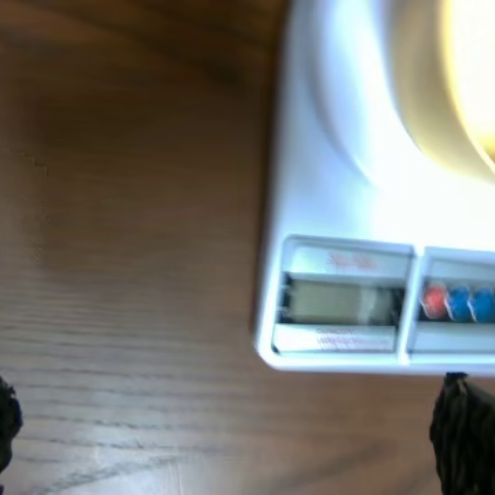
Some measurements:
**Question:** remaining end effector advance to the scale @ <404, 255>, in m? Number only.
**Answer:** 0.12

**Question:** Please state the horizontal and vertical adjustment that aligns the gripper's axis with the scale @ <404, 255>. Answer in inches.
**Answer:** right: 3; down: 1

